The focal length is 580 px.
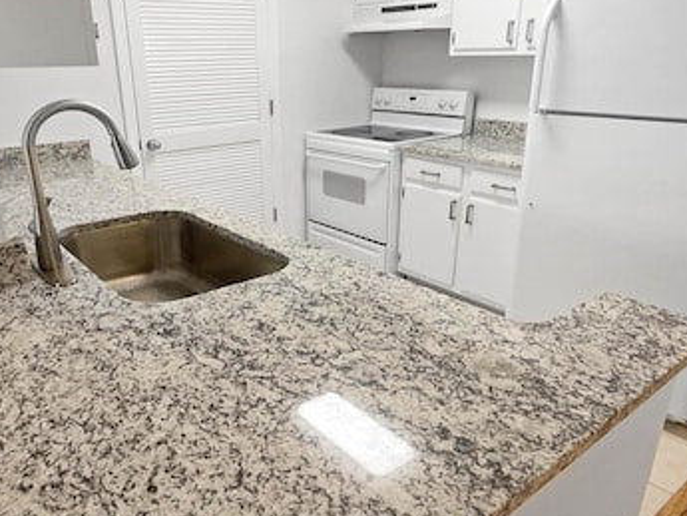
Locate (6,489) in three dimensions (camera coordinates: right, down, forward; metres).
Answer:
(-0.38, 0.26, 0.62)

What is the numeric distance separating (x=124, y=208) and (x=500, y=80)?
246cm

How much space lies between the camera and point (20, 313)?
42.0 inches

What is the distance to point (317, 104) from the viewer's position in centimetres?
398

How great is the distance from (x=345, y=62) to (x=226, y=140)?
3.44ft

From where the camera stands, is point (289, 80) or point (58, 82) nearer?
point (58, 82)

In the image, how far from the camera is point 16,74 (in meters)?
2.80

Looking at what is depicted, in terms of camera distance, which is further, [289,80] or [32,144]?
[289,80]

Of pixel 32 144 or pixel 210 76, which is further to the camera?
pixel 210 76

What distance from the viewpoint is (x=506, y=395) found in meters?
0.83

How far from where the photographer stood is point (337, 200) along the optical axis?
3839 mm

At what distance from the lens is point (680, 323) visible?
1073mm

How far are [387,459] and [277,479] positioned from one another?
0.45 ft

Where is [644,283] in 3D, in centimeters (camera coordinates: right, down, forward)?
(111, 11, 222)

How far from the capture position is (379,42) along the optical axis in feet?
13.9

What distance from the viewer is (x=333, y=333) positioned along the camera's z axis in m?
1.01

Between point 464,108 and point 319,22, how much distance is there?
1.06 m

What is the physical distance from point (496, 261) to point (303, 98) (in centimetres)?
168

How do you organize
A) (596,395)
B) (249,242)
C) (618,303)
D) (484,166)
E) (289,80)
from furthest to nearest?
1. (289,80)
2. (484,166)
3. (249,242)
4. (618,303)
5. (596,395)

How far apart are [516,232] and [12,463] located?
2460mm

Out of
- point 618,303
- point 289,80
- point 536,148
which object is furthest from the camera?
point 289,80

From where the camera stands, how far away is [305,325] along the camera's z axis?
3.42 feet

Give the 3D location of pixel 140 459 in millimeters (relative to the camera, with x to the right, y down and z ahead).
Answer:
(-247, 245, 672)
